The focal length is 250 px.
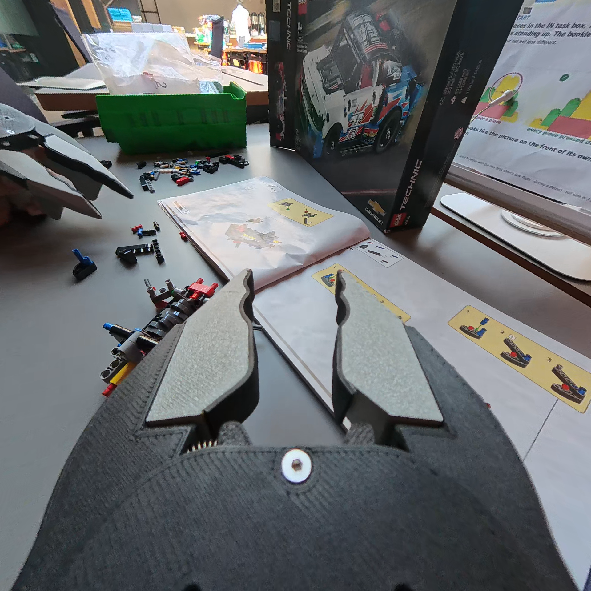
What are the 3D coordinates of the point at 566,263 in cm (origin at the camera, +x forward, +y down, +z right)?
(29.8, -3.9, 32.6)

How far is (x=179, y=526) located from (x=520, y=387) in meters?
0.238

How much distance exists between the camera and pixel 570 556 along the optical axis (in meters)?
0.124

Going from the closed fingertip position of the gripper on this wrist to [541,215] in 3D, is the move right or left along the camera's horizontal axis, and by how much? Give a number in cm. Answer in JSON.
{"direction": "right", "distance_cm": 25.2}

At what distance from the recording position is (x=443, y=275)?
0.281 m

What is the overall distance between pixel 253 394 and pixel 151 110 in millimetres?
631

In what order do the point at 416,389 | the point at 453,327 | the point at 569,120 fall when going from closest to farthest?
the point at 416,389
the point at 453,327
the point at 569,120

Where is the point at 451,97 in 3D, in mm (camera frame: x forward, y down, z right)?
(241, -192, 152)

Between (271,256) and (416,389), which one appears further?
(271,256)

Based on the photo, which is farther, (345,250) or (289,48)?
(289,48)

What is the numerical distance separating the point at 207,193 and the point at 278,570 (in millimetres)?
453

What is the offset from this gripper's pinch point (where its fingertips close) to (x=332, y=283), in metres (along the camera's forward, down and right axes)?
(0.106, 0.002, 0.039)

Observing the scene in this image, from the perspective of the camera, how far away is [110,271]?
27.3 centimetres

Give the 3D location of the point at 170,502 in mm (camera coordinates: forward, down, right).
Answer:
(45, 37, -23)

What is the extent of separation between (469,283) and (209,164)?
0.506 metres

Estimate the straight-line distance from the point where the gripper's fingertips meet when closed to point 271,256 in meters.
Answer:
0.127

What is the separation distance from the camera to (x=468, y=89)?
0.240 meters

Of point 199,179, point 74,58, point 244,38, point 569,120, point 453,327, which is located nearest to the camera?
point 453,327

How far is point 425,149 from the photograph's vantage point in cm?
26.9

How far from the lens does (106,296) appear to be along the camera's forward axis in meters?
0.246

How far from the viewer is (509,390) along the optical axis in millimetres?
184

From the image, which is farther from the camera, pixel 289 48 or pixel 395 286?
pixel 289 48

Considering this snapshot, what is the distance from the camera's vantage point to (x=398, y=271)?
27.7 centimetres

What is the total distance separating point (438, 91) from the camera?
0.769 feet

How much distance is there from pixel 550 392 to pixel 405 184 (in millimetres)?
238

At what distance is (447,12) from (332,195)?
0.235 meters

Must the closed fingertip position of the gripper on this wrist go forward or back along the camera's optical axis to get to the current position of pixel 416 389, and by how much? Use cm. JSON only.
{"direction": "back", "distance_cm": 8.3}
